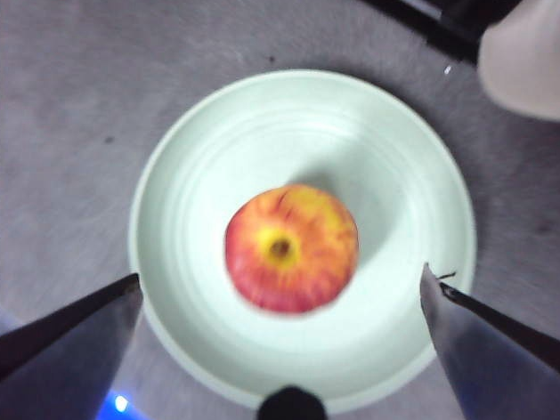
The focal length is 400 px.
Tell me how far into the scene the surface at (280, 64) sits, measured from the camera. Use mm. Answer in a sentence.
The surface at (280, 64) is at a depth of 255 millimeters.
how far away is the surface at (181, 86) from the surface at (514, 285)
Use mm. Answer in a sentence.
The surface at (514, 285) and the surface at (181, 86) sit about 242 millimeters from each other.
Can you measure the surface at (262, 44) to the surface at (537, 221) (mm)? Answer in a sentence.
The surface at (537, 221) lies at a distance from the surface at (262, 44) of about 199 millimeters.
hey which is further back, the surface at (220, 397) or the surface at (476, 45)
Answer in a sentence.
Of the surface at (220, 397) and the surface at (476, 45), the more remote from the camera is the surface at (220, 397).
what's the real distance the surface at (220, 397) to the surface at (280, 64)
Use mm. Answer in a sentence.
Going straight from the surface at (220, 397) to the surface at (280, 64) covers 223 millimeters.
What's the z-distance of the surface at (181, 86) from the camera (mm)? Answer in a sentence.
The camera sees the surface at (181, 86) at a depth of 266 millimeters.
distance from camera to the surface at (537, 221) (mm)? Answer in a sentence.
The distance from the camera to the surface at (537, 221) comes out to 236 millimeters.
